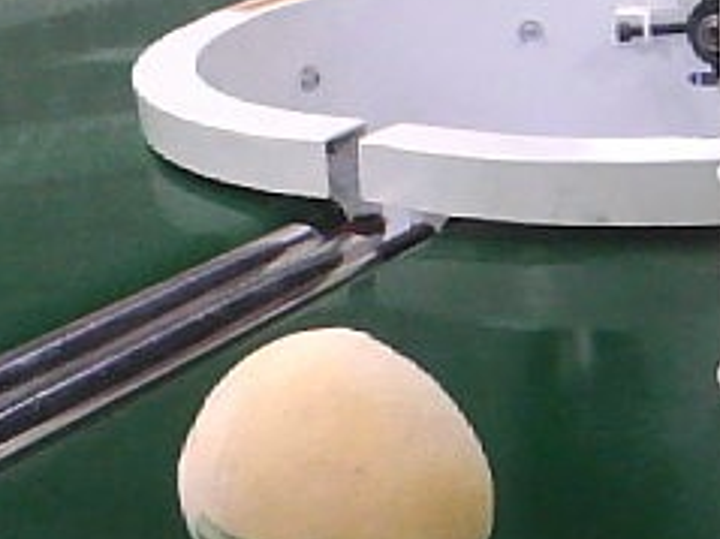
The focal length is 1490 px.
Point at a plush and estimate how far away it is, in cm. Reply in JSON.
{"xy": [335, 468], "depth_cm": 38.9}
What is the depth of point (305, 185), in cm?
76.0
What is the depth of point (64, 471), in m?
0.517
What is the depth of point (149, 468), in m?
0.511
